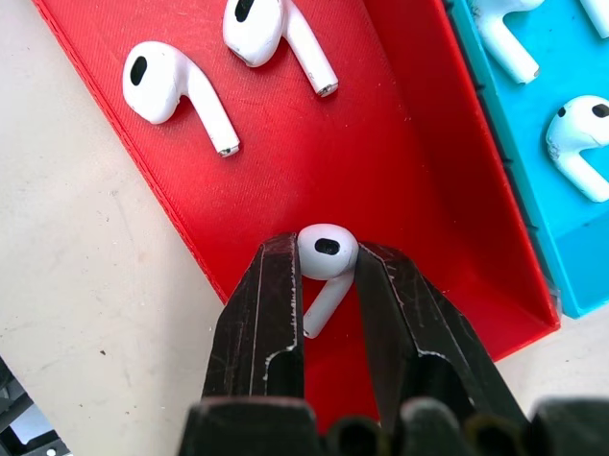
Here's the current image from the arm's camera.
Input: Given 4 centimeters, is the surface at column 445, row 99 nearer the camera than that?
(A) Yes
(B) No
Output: B
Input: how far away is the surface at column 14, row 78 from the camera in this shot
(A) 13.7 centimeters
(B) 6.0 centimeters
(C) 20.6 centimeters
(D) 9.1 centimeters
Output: D
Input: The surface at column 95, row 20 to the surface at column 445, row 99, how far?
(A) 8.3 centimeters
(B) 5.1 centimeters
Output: A
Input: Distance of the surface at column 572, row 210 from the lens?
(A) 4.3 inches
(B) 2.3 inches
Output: A
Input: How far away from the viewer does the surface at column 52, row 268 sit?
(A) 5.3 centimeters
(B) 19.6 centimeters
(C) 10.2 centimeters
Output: C
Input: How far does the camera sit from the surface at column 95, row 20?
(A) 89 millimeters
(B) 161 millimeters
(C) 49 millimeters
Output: A
